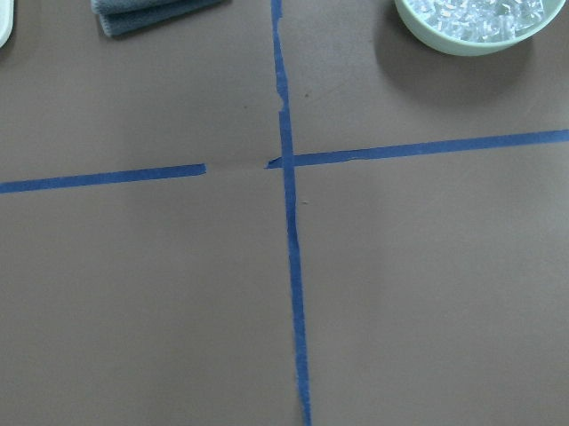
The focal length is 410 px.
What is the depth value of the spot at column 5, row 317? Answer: The depth is 13.9 in.
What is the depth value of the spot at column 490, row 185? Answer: The depth is 13.7 in.
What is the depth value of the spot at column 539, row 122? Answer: The depth is 13.8 in.
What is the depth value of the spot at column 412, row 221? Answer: The depth is 13.7 in.
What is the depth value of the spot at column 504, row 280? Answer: The depth is 13.4 in.
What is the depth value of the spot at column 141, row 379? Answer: The depth is 13.6 in.
